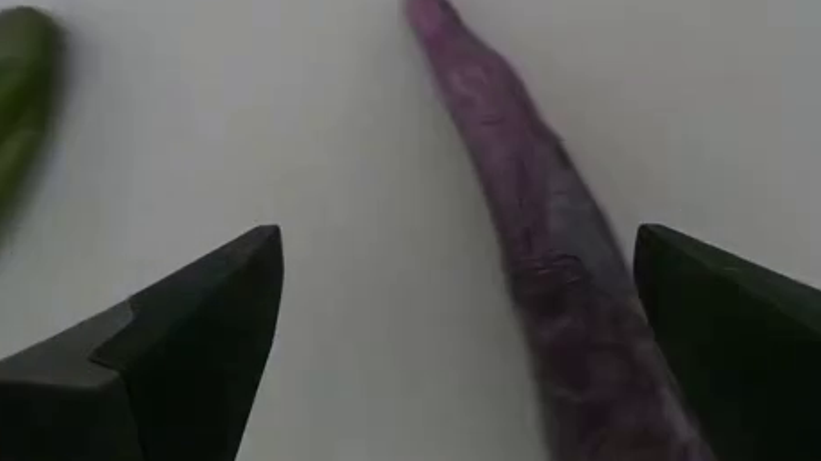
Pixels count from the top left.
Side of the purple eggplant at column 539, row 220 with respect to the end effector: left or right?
I'm going with right.
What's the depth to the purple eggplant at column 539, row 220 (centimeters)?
That's 13.0 cm.
